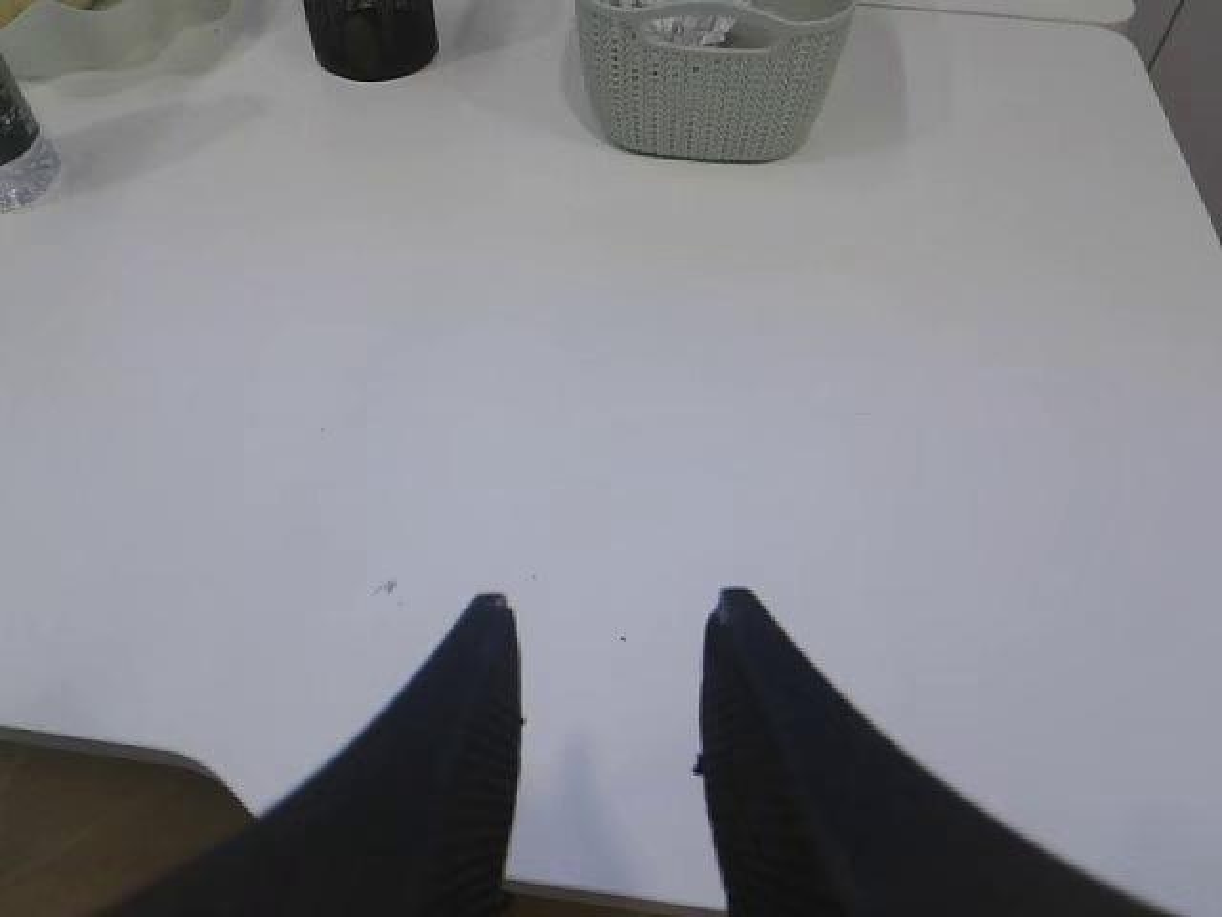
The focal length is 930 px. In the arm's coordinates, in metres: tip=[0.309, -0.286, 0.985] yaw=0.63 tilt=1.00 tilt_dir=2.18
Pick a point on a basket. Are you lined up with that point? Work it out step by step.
Basket: pixel (716, 86)
Where the gripper would land if lowered straight down: (579, 865)
Error right in the picture ≈ 0.073 m
Error up in the picture ≈ 0.370 m
Picture right, in the arm's axes = (cos(yaw), sin(yaw)) = (cos(0.63), sin(0.63)) = (0.808, 0.589)
Picture up, in the arm's axes = (-sin(yaw), cos(yaw)) = (-0.589, 0.808)
Move = error right × picture right + error up × picture up = 0.073 × (0.808, 0.589) + 0.370 × (-0.589, 0.808) = (-0.159, 0.342) m
Target = tip + move = (0.309, -0.286) + (-0.159, 0.342) = (0.150, 0.056) m
Length of the move = √((-0.159)² + 0.342²) = 0.377 m
Lined up (within 0.02 m)? 0.377 ≥ 0.02, so no
